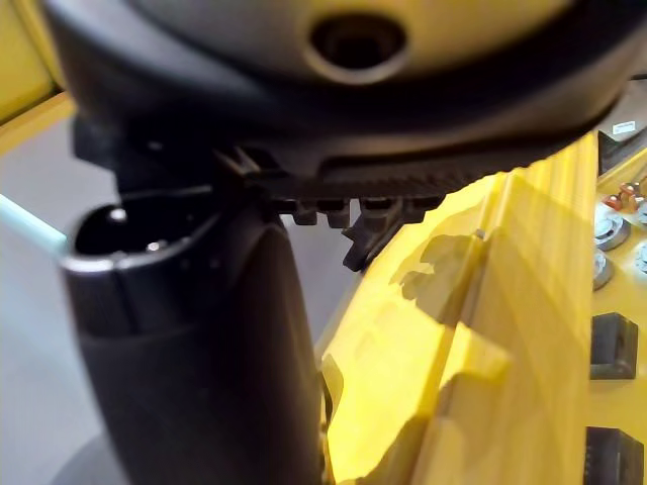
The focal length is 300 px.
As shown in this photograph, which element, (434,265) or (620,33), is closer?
(620,33)

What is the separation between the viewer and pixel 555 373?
127 millimetres

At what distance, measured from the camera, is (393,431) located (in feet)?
0.36

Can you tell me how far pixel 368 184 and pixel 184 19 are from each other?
1.67 inches

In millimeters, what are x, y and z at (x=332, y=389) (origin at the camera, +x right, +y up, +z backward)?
(1, -67, -145)

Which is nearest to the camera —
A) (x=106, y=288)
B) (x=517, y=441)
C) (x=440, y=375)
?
(x=106, y=288)

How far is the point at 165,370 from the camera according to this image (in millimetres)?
48

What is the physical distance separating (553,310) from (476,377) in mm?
61

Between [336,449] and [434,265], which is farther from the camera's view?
[434,265]

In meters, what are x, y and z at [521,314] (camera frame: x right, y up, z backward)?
(0.086, -0.030, -0.138)

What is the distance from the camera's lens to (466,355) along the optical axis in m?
0.12

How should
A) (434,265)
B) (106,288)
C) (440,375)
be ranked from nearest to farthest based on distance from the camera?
(106,288) → (440,375) → (434,265)

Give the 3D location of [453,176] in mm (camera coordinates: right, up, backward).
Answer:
(26, 15, -65)

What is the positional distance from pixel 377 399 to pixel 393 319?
42mm

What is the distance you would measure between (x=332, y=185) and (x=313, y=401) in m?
0.05

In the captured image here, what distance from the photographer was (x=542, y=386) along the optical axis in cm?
12.2

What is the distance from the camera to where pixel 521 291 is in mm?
144

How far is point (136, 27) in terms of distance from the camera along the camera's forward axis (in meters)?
0.05

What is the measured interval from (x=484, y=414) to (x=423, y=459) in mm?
29

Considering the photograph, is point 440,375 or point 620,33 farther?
point 440,375

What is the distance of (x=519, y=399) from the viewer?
0.12m

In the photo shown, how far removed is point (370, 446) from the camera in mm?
112

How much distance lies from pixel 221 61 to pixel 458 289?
0.14m
